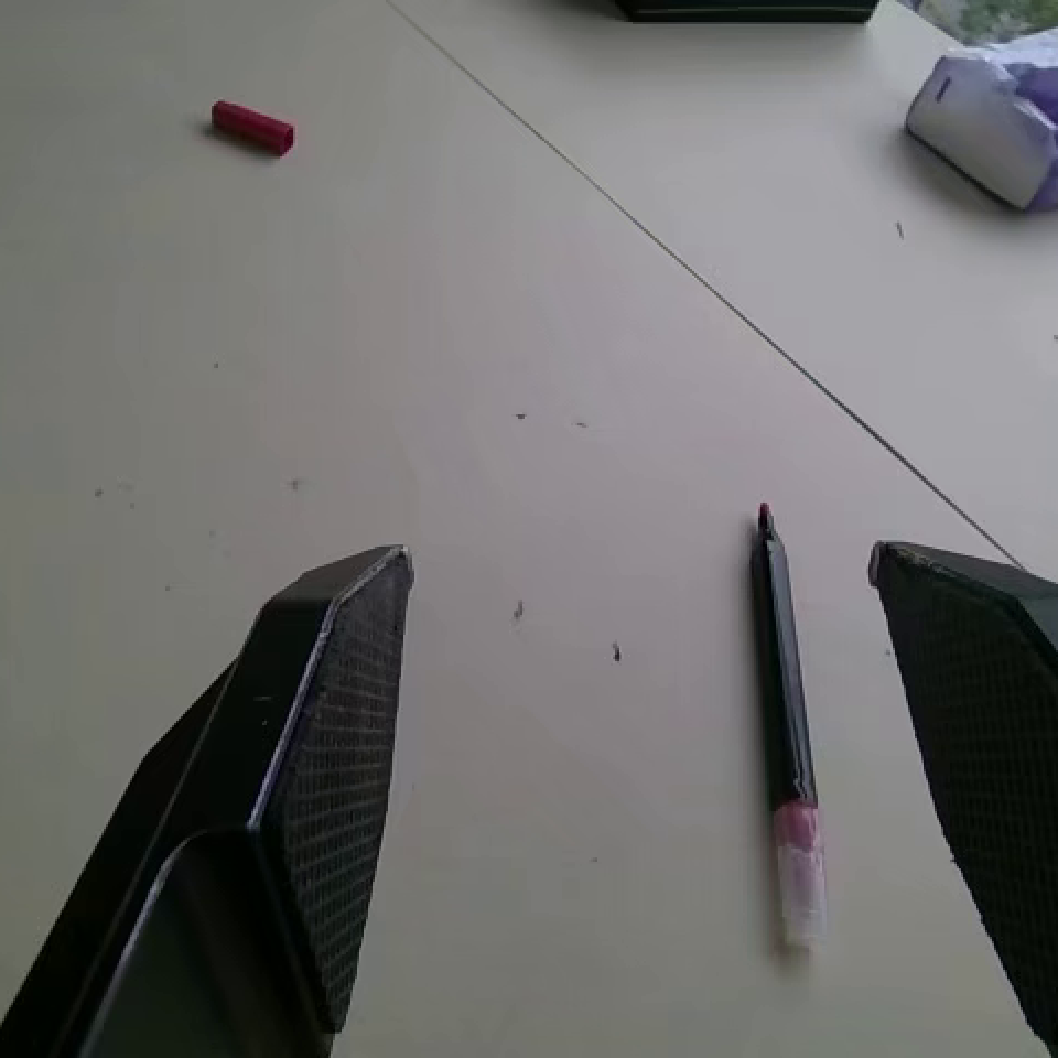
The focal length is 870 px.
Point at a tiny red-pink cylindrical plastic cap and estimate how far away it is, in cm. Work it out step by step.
Position in the image: (234, 120)
Opposite edges: (213, 112), (291, 141)
Span in the image = √((291 − 213)² + (141 − 112)²) = 83 px
Real span ≈ 3.6 cm
Distance from the camera = focal length × real span / span in the image = 870 × 3.6 / 83 = 37.7 cm
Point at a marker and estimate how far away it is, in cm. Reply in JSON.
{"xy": [794, 805], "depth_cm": 22.3}
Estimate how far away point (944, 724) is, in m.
0.09
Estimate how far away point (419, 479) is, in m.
0.28
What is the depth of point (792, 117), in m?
0.50
